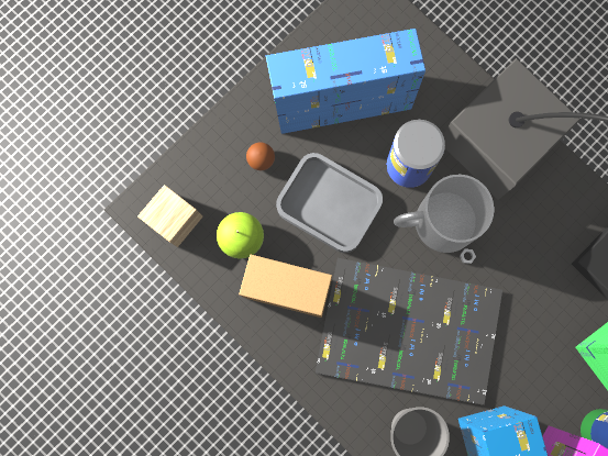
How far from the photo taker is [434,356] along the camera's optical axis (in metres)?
1.025

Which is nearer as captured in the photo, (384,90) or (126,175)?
(384,90)

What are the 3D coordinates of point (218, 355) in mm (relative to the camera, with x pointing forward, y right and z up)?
(1640, -184, -275)

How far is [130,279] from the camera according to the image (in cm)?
167.0

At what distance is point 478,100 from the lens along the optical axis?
3.222ft

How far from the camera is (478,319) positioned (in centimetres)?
103.1

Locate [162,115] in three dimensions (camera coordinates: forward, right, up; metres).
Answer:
(1.726, -0.318, 0.253)

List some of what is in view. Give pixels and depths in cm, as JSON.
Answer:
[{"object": "ball", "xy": [260, 156], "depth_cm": 104.4}, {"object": "tray", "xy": [329, 202], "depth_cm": 106.9}]

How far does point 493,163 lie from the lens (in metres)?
0.970

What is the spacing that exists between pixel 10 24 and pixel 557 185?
1.310 m

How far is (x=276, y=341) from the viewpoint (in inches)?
41.09

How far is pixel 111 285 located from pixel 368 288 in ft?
2.649

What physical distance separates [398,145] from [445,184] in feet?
0.311

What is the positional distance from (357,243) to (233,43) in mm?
870

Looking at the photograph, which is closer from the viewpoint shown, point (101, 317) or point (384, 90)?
point (384, 90)

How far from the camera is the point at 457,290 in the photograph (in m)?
1.038

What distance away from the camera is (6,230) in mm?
1694
